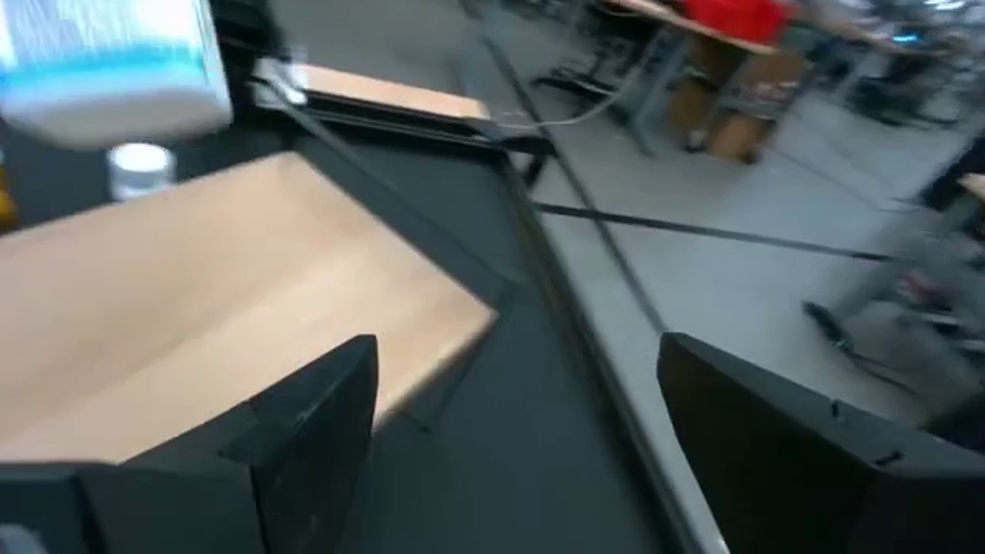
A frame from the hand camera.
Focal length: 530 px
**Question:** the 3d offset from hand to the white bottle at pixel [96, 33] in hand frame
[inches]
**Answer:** 3.9 inches to the left, 2.5 inches up and 1.6 inches forward, gripper frame.

